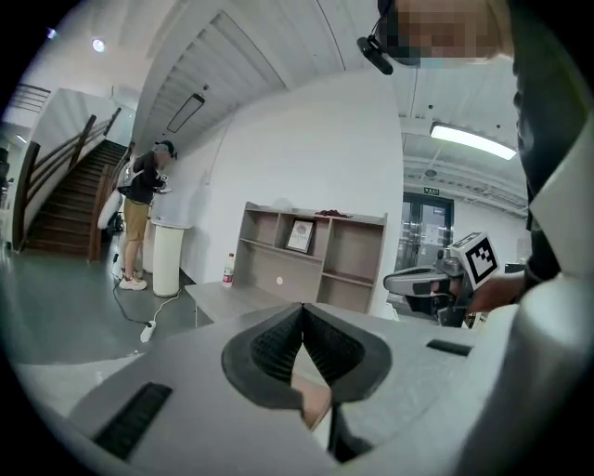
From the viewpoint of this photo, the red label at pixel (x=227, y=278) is 837 mm away.
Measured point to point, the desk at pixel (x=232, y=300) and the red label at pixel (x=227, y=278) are 188 mm apart.
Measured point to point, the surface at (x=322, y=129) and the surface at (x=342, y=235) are 802 mm apart.
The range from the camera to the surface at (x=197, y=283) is 1373 mm.
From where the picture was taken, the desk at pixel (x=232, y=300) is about 697 mm away.
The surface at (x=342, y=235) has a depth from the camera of 758 mm.
